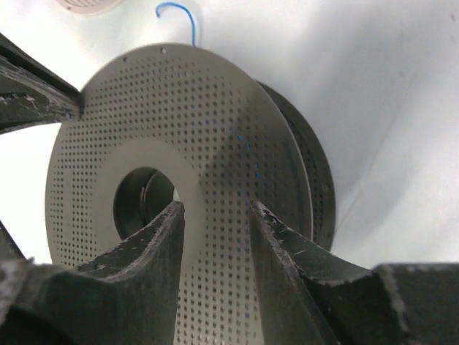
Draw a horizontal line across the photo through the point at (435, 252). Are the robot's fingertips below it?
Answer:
No.
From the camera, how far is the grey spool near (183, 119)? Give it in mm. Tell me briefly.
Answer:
The grey spool near (183, 119) sits about 175 mm away.
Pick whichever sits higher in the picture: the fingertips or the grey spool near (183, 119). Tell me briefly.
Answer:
In the picture, the grey spool near (183, 119) appears higher than the fingertips.
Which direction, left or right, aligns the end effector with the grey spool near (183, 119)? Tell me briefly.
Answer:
Hmm, left.
